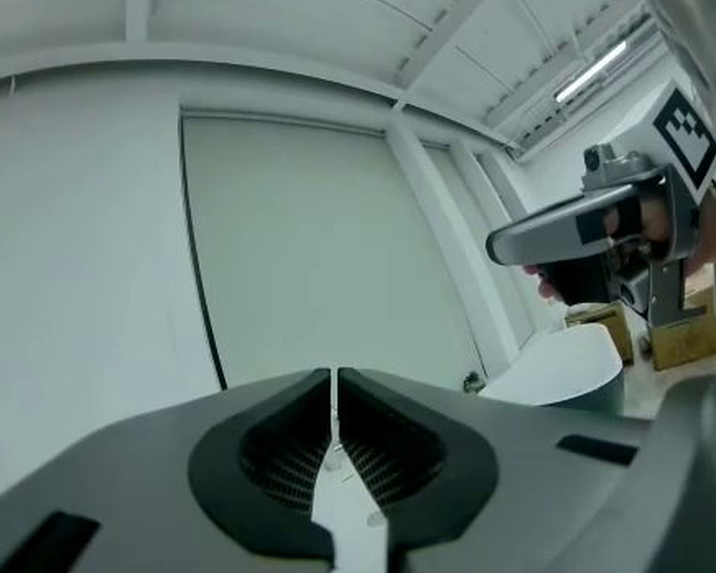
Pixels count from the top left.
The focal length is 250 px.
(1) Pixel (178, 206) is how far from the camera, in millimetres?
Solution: 757 mm
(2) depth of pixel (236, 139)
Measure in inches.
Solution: 44.9 in
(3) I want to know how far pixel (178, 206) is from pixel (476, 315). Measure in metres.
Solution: 1.848 m
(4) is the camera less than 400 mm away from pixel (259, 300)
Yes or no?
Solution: No
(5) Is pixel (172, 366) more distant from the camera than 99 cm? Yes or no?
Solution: No
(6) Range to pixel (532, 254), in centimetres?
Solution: 14.9 cm
